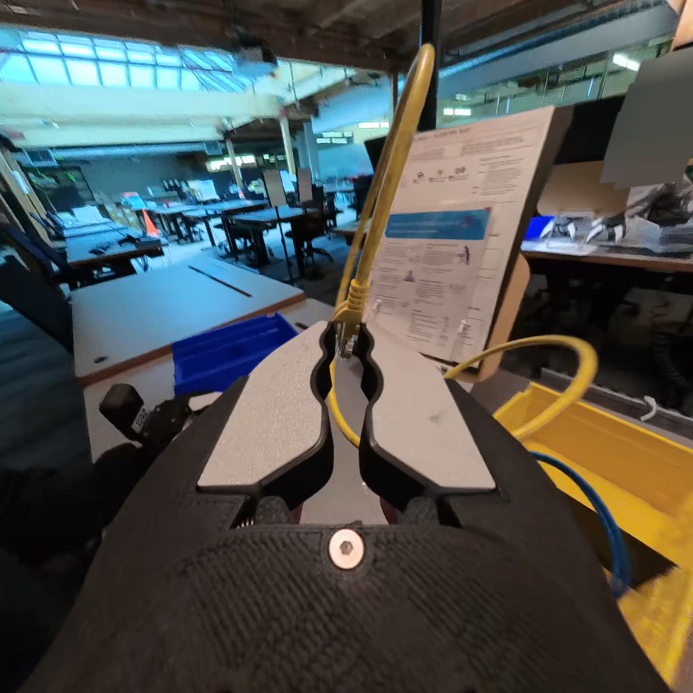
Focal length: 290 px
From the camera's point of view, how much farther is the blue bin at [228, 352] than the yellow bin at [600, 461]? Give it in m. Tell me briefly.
Roughly 0.38 m farther from the camera.
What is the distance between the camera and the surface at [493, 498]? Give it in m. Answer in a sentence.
The depth is 0.06 m.
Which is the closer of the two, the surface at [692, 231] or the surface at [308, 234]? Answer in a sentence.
The closer one is the surface at [692, 231].
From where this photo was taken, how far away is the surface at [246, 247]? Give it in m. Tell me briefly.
Maybe 4.90 m.
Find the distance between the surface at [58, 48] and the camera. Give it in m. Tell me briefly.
Roughly 3.90 m.
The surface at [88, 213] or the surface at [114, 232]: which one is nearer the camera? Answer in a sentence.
The surface at [114, 232] is nearer the lens.
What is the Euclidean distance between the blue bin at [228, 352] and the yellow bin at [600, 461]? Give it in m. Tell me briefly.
Straight line: 0.80 m.
